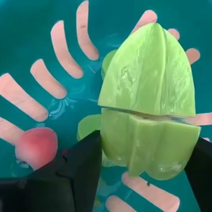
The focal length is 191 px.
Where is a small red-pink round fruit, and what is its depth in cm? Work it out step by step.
Location: (37, 146)
Edge pixels: (26, 162), (50, 128)
Size in the image = √((50 − 26)² + (162 − 128)²) = 42 px
Physical size ≈ 3.2 cm
Distance = focal length × physical size / size in the image = 191 × 3.2 / 42 = 14.6 cm
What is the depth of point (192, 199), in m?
0.129
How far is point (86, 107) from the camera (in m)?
0.183
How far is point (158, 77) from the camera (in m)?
0.087
